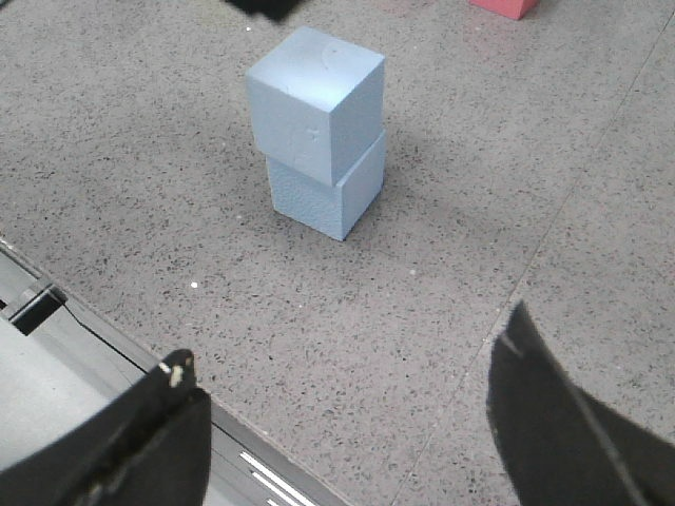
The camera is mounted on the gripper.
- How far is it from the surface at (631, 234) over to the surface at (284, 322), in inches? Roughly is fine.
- 10 in.
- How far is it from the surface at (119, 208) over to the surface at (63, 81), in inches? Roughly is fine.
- 7 in.
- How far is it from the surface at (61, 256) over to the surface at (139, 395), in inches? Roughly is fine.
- 12 in.
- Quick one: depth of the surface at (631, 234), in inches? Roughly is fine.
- 15 in.
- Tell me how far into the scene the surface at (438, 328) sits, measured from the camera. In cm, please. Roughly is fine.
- 33 cm.
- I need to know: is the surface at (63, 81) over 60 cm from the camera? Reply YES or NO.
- NO.
